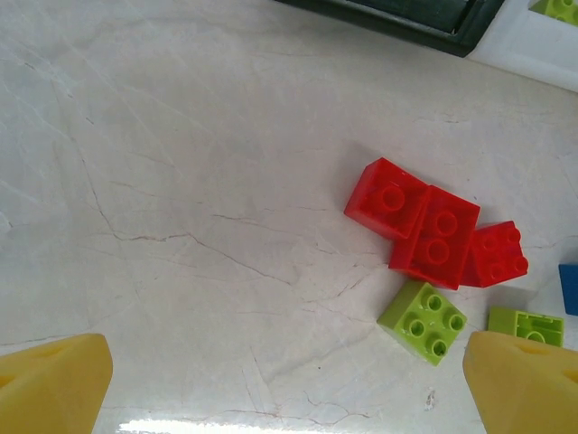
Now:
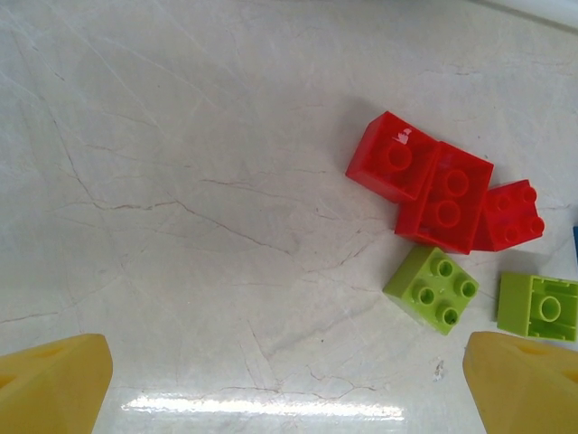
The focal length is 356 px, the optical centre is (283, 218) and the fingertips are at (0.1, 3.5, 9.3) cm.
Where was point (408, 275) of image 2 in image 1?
[401, 307]
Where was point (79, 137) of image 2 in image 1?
[104, 175]
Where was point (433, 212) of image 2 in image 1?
[423, 249]
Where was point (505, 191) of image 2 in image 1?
[491, 231]
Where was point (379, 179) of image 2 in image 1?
[374, 218]
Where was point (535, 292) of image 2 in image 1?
[520, 327]
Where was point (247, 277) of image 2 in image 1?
[251, 305]
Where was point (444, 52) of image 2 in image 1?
[436, 102]
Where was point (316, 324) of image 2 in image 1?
[314, 351]
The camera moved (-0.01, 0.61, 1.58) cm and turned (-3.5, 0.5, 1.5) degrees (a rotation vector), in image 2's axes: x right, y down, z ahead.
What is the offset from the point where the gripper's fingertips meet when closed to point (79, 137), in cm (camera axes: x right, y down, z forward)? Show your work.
Match in image 1: (104, 175)
Lens distortion: small
Corrected for the turn = (104, 175) rotated by (3.5, -0.5, -1.5) degrees = (97, 157)
Disparity in y = 157 − 137 = 20 px
Pixels from centre = 157 − 218 = -61 px
Depth = (focal length × move down − pixels from centre × move ahead) ÷ disparity = (356 × 0.61 − (-61) × 1.58) ÷ 20 = (217.16 − (-96.38)) ÷ 20 = 313.54 ÷ 20 = 15.7 cm
Right of the camera = (x − centre x) × depth ÷ focal length = (79 − 283) × 15.7 ÷ 356 = -9.0 cm
Down from the camera = (y − centre y) × depth ÷ focal length = (137 − 218) × 15.7 ÷ 356 = -3.6 cm
From the fingertips = (right, down, depth) − fingertips = (-9.0, -3.6, 15.7) − (0.1, 3.5, 9.3) = (-9.1, -7.1, 6.4) cm
Between the fingers? no
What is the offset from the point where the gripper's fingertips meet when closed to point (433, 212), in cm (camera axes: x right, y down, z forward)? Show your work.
Match in image 1: (423, 249)
Lens distortion: small, but the parallax is too slight for a reliable depth
Depth by eye ≈ 17.0 cm
Right of the camera = (x − centre x) × depth ÷ focal length = (433 − 283) × 17.0 ÷ 356 = 7.2 cm
Down from the camera = (y − centre y) × depth ÷ focal length = (212 − 218) × 17.0 ÷ 356 = -0.3 cm
From the fingertips = (right, down, depth) − fingertips = (7.2, -0.3, 17.0) − (0.1, 3.5, 9.3) = (7.1, -3.8, 7.7) cm
Between the fingers? no
